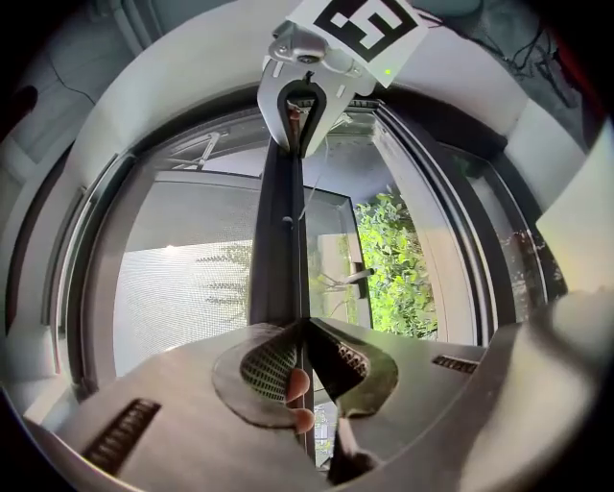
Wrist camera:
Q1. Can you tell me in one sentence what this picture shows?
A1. It is a fisheye view from a gripper camera facing a dark-framed window, with a partly open pane and green leaves outside.

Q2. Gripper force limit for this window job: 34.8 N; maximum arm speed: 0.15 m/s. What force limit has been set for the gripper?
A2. The gripper force limit is set to 34.8 N.

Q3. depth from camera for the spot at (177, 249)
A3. ~32.8 cm

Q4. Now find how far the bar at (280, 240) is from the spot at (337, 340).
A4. ~8.7 cm

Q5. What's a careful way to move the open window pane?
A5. Hold it by its handle and swing it slowly, keeping fingers clear of the frame.

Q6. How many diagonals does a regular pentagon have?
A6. A regular pentagon has five diagonals.

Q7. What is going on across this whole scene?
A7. A gripper is held up close to a window with a dark frame and a thick dark upright in the middle. One pane stands open on the right, with bright green leaves beyond it, and a couple of fingertips show near the gripper's jaws. A black and white square marker sits at the top of the view.

